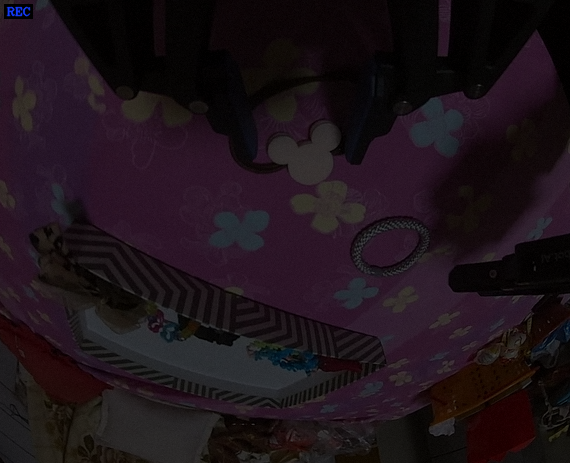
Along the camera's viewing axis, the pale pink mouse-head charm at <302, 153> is 12cm out.
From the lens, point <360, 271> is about 19cm away.
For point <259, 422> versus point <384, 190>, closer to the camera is point <384, 190>.
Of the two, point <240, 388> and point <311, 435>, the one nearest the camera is point <240, 388>.
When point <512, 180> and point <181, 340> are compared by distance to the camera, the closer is point <512, 180>.
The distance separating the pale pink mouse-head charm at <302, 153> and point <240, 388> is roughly 37cm.
